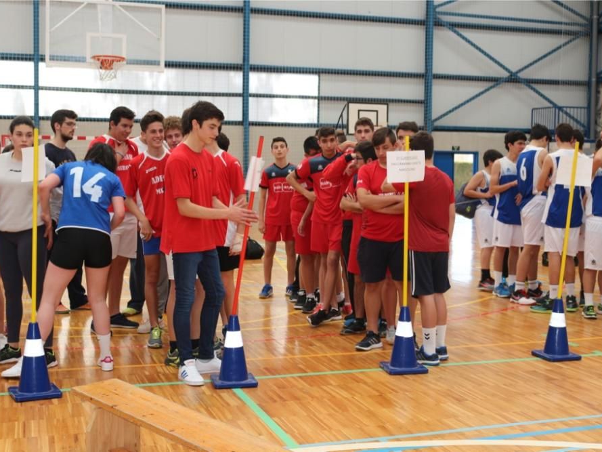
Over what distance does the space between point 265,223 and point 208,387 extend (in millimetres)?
3664

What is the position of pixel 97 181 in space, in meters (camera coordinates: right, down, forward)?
(-1.39, -0.30, 5.01)

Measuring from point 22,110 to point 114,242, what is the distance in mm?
13687

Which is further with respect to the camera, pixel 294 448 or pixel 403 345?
pixel 403 345

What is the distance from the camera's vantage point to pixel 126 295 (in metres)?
8.61

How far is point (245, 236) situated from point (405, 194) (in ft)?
3.95

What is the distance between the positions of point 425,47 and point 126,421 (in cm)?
1966

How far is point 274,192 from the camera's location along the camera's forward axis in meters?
8.17

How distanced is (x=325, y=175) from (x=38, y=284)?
2.79 metres

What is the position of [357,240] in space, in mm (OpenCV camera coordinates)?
(478, 121, 6217)

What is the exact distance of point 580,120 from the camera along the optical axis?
23164mm

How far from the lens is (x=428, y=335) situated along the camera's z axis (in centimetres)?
543

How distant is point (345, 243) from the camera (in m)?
6.60

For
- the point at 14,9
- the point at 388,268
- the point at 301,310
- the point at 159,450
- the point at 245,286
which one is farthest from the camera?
the point at 14,9

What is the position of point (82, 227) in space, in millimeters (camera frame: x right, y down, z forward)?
(-1481, 9, 4977)

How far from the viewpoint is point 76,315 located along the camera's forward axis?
718cm

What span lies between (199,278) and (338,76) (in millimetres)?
16752

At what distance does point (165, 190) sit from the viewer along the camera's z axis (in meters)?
4.74

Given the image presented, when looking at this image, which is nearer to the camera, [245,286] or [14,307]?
[14,307]

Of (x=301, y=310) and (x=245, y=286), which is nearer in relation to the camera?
(x=301, y=310)

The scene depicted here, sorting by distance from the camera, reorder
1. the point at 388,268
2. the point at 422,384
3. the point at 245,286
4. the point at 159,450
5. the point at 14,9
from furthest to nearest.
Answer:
1. the point at 14,9
2. the point at 245,286
3. the point at 388,268
4. the point at 422,384
5. the point at 159,450

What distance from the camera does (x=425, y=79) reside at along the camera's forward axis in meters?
21.8

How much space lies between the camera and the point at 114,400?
363cm
